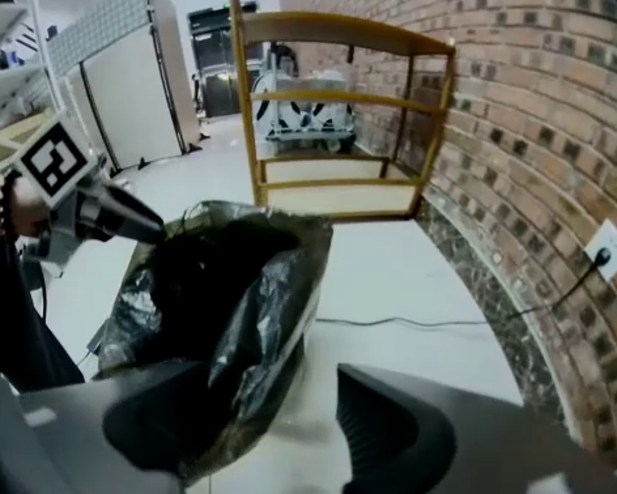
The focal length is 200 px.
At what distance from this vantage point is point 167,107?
135.6 cm

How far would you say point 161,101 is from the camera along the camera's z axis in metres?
1.299

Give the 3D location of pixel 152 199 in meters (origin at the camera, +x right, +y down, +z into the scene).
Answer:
(-0.966, -0.331, 1.000)

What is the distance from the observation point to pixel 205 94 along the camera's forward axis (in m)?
3.608

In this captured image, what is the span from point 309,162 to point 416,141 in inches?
19.46

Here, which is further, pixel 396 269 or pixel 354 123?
pixel 354 123

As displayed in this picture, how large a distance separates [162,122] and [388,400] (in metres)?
2.329

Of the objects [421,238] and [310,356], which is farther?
[421,238]

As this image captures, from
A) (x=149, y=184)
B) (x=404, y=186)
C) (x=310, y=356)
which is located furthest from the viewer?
(x=149, y=184)

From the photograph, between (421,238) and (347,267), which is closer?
(347,267)

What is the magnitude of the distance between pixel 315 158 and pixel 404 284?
65.4cm

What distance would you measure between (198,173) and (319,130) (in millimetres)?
945

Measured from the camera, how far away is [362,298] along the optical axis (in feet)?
1.791

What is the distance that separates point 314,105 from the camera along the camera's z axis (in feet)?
4.102

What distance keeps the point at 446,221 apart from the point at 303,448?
0.827 m

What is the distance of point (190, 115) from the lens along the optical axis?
181.9 cm

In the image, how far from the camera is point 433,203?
0.763 m

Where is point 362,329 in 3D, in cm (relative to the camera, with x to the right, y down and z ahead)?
(14.3, 20.7, 47.4)

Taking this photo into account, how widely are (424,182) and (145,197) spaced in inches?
60.79

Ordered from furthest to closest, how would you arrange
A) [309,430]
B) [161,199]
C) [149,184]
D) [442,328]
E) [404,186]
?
[149,184]
[161,199]
[404,186]
[442,328]
[309,430]

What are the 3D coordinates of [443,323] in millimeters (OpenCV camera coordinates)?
(393, 205, 496)

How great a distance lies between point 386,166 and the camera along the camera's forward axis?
96.7 cm

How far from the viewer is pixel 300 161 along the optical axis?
2.907 ft
